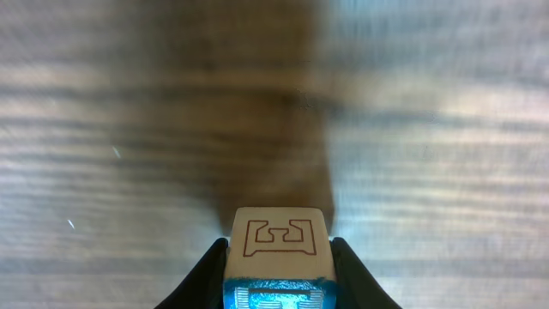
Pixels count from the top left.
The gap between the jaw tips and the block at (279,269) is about 2.0 cm.
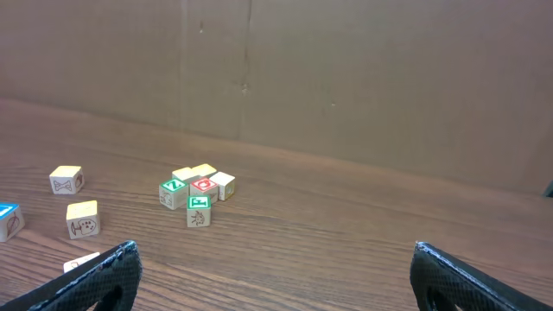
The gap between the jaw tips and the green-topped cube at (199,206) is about 29.5 cm.
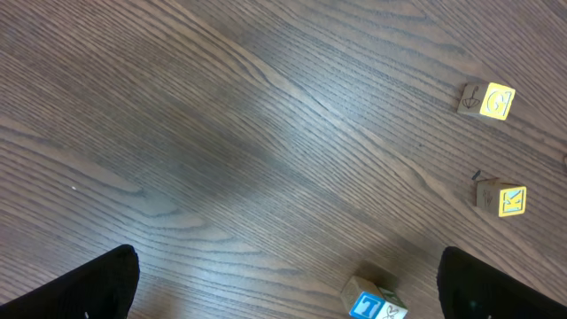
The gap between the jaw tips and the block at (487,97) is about 27.2 cm.
